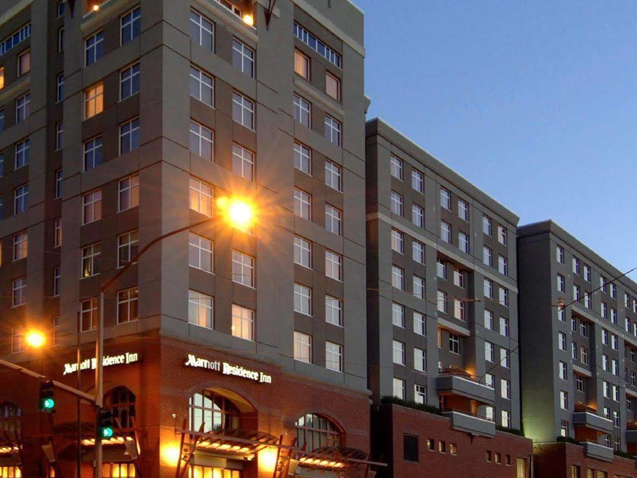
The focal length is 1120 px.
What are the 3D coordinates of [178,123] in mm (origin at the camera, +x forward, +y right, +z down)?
(54863, -6908, -5697)

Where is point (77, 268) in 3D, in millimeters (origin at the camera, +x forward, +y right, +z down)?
(57850, -12598, 1550)

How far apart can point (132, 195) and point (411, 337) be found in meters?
29.8

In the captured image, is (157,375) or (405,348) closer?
(157,375)

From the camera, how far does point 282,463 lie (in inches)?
2311

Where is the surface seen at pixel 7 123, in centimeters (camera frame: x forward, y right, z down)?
(6615, -1872, -697)

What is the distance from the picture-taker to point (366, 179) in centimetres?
7778

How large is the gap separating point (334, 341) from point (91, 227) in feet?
55.2

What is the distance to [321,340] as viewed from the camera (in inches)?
2553

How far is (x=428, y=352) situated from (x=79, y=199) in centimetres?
3190

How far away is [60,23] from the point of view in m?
62.7

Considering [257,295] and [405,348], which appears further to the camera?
[405,348]

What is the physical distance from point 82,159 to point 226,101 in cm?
834

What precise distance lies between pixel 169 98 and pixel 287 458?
19.8 meters

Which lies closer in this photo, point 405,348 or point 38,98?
point 38,98

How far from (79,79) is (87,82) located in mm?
938

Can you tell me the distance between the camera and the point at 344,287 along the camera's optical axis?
67653mm

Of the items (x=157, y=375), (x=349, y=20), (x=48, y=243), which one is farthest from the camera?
(x=349, y=20)

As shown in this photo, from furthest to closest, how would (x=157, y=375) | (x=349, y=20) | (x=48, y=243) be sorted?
(x=349, y=20) > (x=48, y=243) > (x=157, y=375)

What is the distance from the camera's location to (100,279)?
182ft

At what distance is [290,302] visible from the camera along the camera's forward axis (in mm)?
62118

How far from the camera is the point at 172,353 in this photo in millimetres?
51998

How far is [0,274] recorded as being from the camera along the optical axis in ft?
212
